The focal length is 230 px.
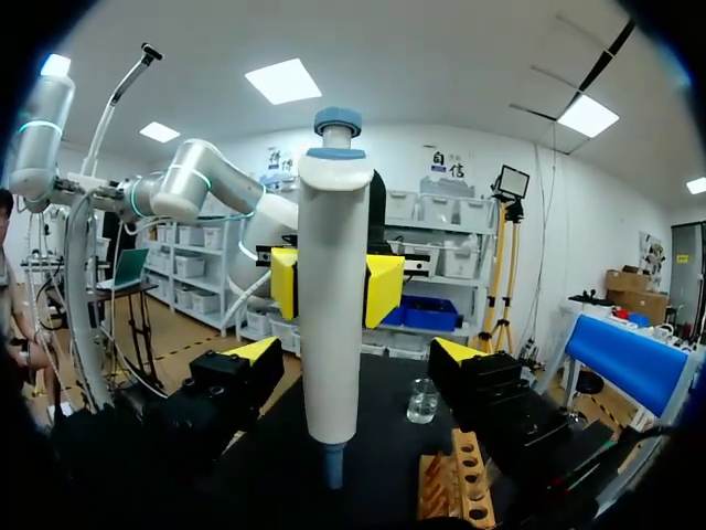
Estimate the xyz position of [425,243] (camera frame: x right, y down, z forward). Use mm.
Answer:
(649, -139, 2182)

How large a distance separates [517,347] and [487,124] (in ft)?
8.240

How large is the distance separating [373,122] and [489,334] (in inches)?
98.90

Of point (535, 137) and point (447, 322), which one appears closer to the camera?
point (447, 322)

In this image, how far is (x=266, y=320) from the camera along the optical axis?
2.180 m

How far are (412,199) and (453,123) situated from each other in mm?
1290

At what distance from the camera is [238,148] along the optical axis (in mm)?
2839

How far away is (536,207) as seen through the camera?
1.998 m

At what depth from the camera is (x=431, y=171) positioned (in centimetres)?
227.2

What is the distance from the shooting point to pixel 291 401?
0.418 metres

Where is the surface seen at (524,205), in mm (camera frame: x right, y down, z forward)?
(1830, -570, 2036)

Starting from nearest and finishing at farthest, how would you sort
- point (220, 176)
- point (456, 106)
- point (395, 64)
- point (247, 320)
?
point (220, 176) < point (395, 64) < point (456, 106) < point (247, 320)

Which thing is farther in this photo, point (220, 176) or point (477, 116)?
point (477, 116)

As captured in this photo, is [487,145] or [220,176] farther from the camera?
[487,145]

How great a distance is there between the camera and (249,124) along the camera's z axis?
2502mm

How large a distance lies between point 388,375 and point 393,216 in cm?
142.9

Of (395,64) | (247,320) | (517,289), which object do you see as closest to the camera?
(395,64)

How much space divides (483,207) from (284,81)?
6.925 ft

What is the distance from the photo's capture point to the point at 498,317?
2050 mm

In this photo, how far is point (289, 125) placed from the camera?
8.499 feet

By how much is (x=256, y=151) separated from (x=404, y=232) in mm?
2276

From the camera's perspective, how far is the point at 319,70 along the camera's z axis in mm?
1538

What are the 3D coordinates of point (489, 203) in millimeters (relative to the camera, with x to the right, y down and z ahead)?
(1068, -440, 1645)
